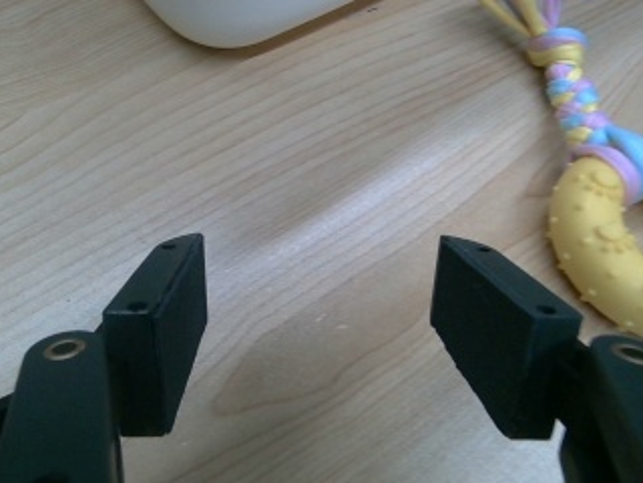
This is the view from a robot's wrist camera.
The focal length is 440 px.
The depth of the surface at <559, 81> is 176 mm.
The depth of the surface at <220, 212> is 145 mm.
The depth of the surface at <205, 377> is 122 mm.
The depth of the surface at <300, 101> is 170 mm.
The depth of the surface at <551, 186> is 166 mm.
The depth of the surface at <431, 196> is 158 mm.
